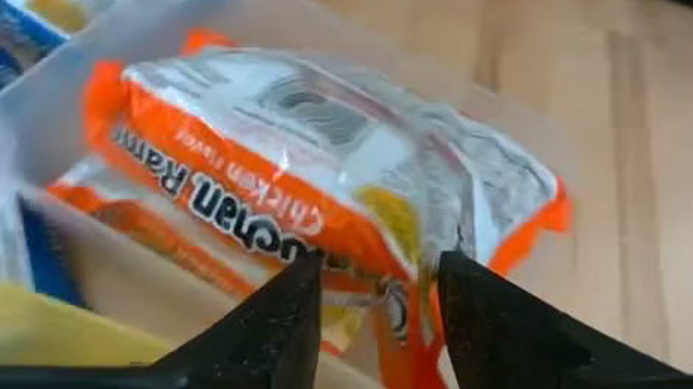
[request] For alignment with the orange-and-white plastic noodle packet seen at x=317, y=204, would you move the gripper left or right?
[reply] Left.
